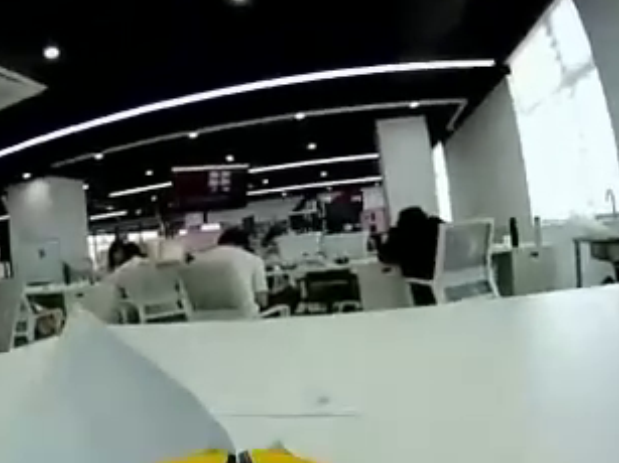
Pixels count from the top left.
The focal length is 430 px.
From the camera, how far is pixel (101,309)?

approximately 3.277 metres

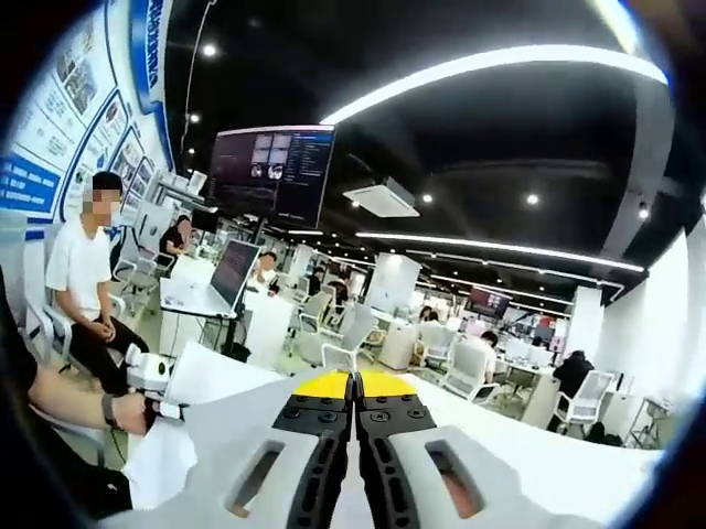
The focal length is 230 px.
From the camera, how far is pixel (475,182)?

approximately 2.571 metres

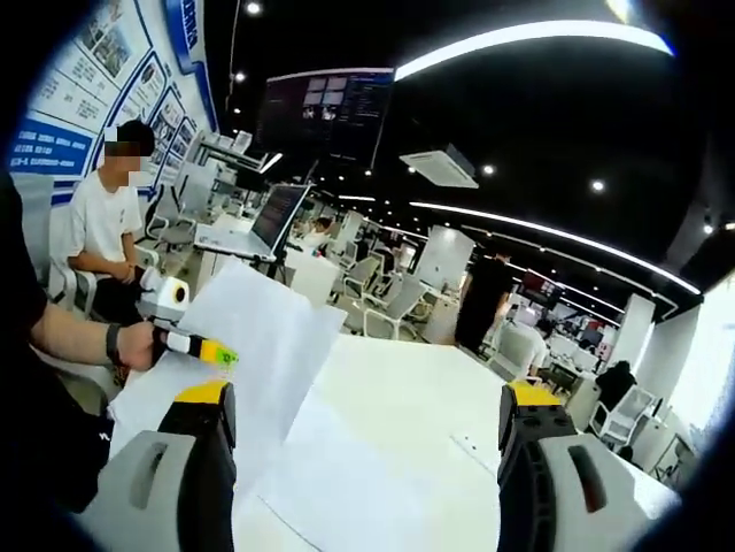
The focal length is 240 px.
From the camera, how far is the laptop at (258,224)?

approximately 0.878 metres

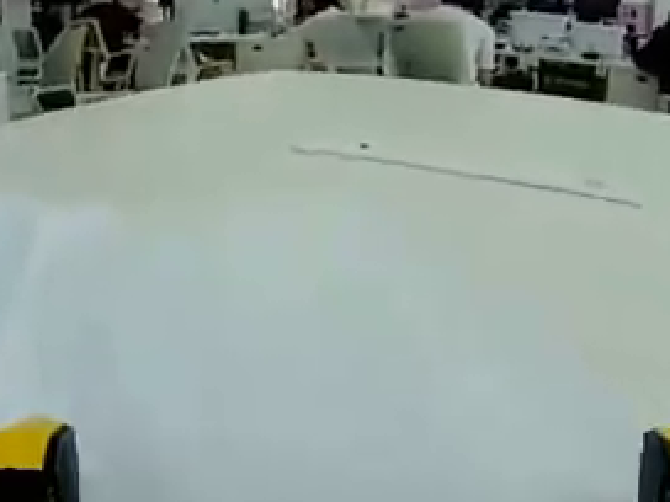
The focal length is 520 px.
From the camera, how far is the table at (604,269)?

approximately 0.238 metres

